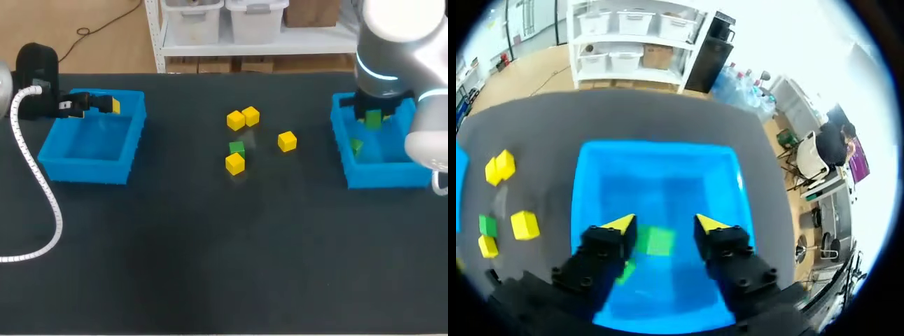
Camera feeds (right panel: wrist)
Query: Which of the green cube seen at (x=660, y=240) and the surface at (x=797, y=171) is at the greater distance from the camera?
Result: the surface at (x=797, y=171)
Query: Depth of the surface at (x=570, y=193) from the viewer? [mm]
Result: approximately 166 mm
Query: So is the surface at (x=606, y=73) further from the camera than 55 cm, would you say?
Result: yes
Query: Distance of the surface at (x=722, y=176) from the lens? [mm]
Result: approximately 179 mm
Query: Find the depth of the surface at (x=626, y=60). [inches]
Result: approximately 41.3 in
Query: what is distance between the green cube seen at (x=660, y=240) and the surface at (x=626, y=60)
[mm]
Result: approximately 1407 mm
